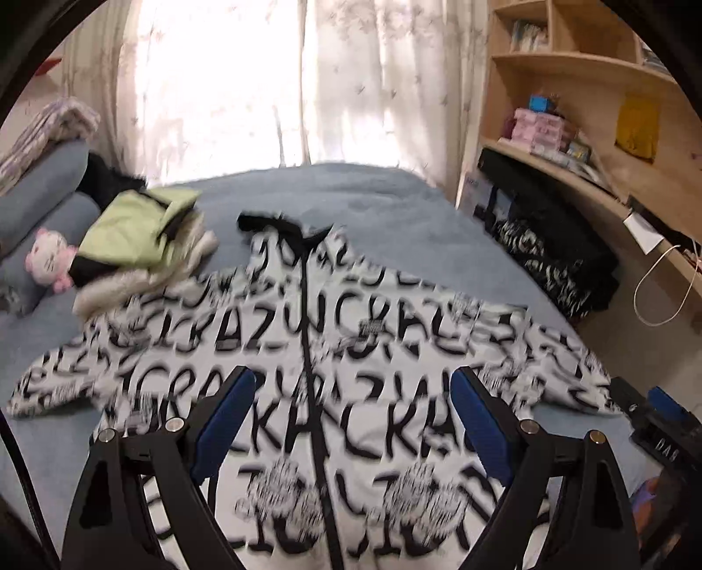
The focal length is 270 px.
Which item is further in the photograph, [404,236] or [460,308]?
[404,236]

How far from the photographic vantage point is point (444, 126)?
3.322ft

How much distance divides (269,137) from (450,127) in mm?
862

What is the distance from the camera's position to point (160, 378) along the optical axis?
31.4 centimetres

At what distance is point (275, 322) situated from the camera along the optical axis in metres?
0.433

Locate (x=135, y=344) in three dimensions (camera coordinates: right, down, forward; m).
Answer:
(-0.358, 0.079, 0.344)

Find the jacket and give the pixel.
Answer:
[307,351]

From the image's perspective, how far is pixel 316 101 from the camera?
99.9 cm

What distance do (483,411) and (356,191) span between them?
90.1cm

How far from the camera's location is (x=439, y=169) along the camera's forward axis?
1156 mm

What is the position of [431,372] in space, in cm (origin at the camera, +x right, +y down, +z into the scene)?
(11.6, 10.6, 36.4)

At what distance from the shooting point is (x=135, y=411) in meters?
0.267

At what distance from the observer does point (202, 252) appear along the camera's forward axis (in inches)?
20.81

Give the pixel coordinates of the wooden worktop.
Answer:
[571, 176]

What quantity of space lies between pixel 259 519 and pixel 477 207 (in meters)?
1.380

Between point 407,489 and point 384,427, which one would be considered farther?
point 384,427

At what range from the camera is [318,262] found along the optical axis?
1.757ft

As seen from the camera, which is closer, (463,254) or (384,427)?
(384,427)

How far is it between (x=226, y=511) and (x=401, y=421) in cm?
23.5
